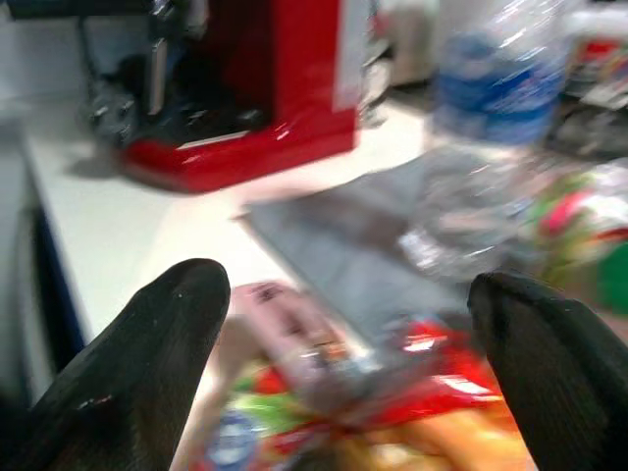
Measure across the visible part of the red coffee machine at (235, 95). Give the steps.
Actual span ≈ 24.7 cm
Opposite edges: (90, 95), (358, 95)
Span in the image = 358 − 90 = 268 px
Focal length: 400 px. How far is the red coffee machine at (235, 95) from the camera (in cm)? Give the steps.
Depth = focal length × actual span ÷ span in the image = 400 × 24.7 ÷ 268 = 36.9 cm
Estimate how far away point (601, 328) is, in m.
0.068
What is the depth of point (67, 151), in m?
0.431
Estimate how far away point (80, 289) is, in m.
0.275
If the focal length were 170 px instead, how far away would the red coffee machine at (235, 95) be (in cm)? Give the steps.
Depth = focal length × actual span ÷ span in the image = 170 × 24.7 ÷ 268 = 15.7 cm
